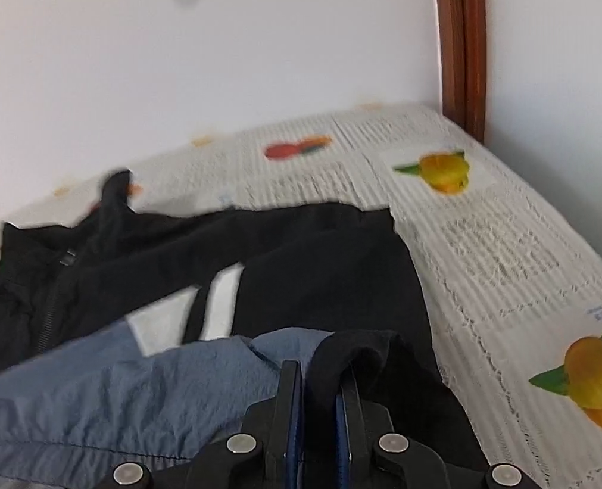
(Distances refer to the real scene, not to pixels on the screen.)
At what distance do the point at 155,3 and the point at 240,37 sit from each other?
0.118 metres

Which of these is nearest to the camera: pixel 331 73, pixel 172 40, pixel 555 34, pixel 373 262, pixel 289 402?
pixel 289 402

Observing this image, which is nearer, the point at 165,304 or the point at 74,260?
the point at 165,304

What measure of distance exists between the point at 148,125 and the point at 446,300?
42.6 centimetres

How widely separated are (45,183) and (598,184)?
0.708 m

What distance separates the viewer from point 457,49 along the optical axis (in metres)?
0.410

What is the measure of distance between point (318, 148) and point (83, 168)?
340mm

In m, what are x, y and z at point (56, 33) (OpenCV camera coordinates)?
(-0.314, -0.279, 0.339)

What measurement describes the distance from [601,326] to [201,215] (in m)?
0.298

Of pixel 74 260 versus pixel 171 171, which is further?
pixel 171 171

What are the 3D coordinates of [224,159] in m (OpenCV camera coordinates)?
(-0.089, -0.100, 0.417)

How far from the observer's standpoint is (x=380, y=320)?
7.27 inches

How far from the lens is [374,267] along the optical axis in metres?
0.206

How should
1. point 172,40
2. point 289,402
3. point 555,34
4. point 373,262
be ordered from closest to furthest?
point 289,402 < point 373,262 < point 555,34 < point 172,40

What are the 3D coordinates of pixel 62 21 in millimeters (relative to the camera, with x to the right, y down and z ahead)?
(-304, -290, 332)

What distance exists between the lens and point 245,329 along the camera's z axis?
0.194m

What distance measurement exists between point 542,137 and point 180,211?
0.409 meters

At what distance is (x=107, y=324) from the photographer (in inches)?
8.78

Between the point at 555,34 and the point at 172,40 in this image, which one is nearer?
the point at 555,34

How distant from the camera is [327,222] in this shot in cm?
24.4

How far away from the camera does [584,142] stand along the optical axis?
11.35 inches

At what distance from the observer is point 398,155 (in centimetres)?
35.7

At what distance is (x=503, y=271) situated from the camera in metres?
0.220
